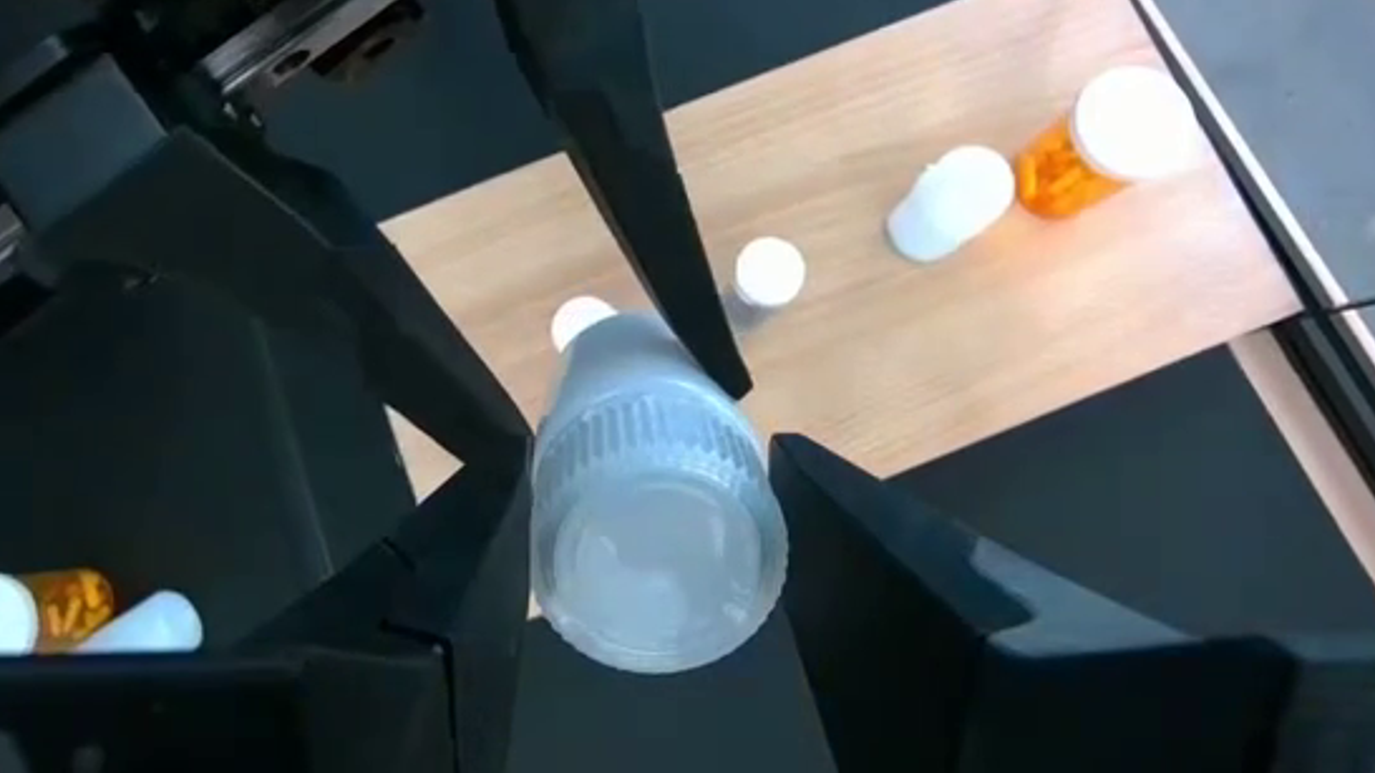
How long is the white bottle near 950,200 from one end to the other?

It measures roughly 6.3 cm.

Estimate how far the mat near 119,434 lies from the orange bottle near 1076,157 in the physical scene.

Straight line: 47.3 cm.

